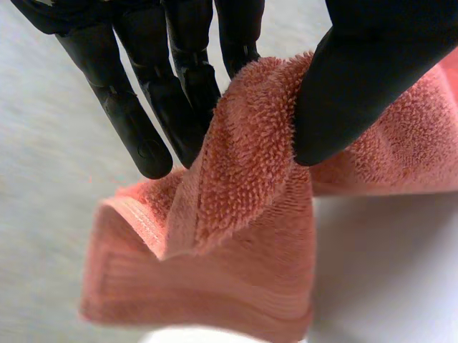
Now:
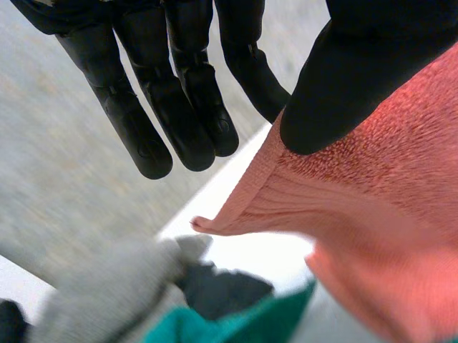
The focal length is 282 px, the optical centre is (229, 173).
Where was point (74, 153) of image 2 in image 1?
[17, 267]
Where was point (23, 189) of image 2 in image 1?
out of view
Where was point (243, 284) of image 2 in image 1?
out of view
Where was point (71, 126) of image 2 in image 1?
[18, 233]
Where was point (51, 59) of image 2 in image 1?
[4, 161]
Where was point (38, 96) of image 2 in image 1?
out of view
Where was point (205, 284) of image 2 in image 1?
out of view
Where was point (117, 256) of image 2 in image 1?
out of view
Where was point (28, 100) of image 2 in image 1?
out of view
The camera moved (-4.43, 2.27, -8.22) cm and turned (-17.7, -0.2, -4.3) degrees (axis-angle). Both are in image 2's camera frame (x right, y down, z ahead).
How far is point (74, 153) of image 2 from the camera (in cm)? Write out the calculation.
In image 1: (17, 267)
Lens distortion: small
Corrected for the turn = (17, 267) rotated by (17.7, 0.2, 4.3) degrees = (25, 161)
Parallax in x = 25 − 74 = -49 px
Pixels from centre = 25 − 229 = -204 px
Depth = (focal length × move right − pixels from centre × move ahead) / parallax = (282 × (-4.43) − (-204) × (-8.22)) / (-49) = (-1249.26 − 1676.88) / (-49) = -2926.14 / (-49) = 59.7 cm
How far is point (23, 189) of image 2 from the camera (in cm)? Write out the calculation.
In image 1: out of view, so can't triangulate
Depth ≈ 57.5 cm
